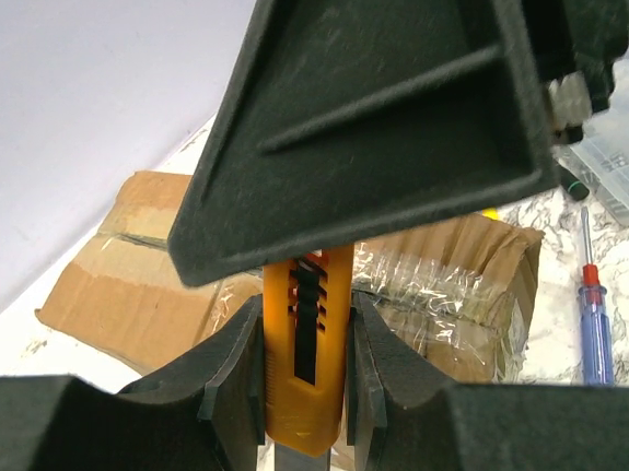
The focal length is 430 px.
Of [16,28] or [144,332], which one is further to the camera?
[16,28]

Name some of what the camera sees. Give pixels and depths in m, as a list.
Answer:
- orange utility knife [309,365]: 0.118 m

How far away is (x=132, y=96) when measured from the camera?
622mm

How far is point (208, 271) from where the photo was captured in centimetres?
10.1

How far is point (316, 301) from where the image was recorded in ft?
0.372

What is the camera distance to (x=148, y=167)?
2.243 ft

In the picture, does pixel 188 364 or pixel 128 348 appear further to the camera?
pixel 128 348

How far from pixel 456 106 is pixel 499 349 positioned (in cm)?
16.7

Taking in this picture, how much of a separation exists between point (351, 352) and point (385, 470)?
0.055 meters

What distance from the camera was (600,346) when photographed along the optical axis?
1.186ft

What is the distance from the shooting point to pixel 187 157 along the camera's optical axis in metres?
0.683

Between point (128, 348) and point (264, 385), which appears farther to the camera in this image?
point (128, 348)

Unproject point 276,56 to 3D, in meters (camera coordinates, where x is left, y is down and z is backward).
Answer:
(0.008, -0.036, -0.086)

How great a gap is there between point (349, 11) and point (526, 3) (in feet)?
0.114

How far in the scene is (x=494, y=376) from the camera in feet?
0.647

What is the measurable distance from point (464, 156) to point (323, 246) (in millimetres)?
33

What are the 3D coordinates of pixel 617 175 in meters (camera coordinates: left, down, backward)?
(-0.318, -0.063, -0.437)

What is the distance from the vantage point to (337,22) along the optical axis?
0.267 feet
